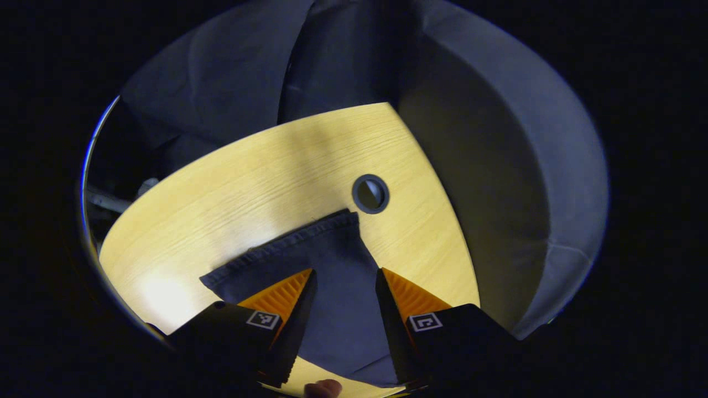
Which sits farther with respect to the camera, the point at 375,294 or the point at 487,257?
the point at 487,257

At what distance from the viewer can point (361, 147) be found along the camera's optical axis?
0.778 feet

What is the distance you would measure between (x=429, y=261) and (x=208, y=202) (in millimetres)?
320

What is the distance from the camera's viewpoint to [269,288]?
10.3 centimetres

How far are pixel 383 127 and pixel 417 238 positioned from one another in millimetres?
205

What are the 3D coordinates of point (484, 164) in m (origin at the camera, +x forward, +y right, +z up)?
(0.190, 0.184, 0.060)

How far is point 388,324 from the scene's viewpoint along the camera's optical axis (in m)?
0.084

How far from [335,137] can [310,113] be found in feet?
1.060

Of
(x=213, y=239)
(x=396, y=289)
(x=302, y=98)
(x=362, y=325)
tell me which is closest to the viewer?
(x=396, y=289)

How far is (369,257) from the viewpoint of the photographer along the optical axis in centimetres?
20.3

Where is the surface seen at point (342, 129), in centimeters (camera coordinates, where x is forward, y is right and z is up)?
(23.1, -1.4, 11.7)

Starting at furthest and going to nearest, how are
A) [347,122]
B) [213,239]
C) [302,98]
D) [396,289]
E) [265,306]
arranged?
[302,98] > [347,122] > [213,239] > [396,289] > [265,306]

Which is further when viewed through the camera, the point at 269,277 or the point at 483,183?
the point at 483,183

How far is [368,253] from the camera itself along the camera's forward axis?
0.673ft

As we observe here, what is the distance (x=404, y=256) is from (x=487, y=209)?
0.160m

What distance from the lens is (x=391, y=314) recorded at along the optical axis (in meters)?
0.086

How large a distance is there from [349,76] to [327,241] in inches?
14.86

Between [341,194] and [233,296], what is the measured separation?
18.4 centimetres

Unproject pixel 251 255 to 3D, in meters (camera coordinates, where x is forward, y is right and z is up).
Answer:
(0.147, -0.100, -0.060)

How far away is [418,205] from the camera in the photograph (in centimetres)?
26.0

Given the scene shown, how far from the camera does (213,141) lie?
46.4 cm

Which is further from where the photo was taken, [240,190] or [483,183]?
[483,183]

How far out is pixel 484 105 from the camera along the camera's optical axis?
13.5cm
